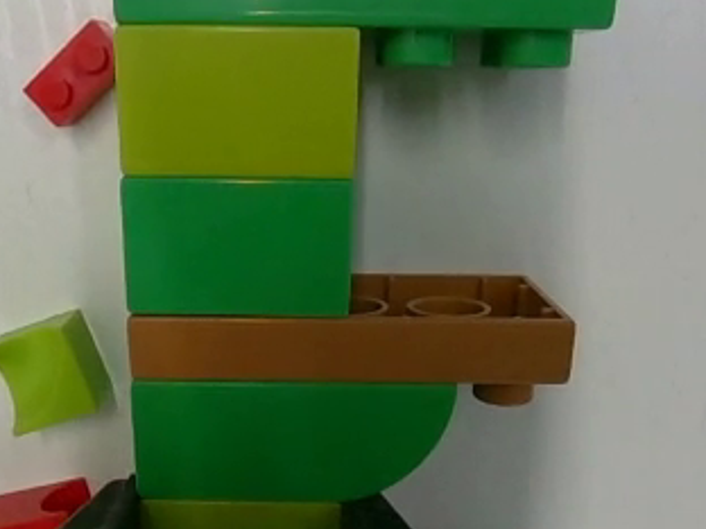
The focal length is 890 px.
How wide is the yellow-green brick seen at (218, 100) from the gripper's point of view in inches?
Maybe 0.7 inches.
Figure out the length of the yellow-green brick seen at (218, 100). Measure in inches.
It measures roughly 1.2 inches.
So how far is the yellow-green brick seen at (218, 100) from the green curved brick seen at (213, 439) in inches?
1.9 inches or so.
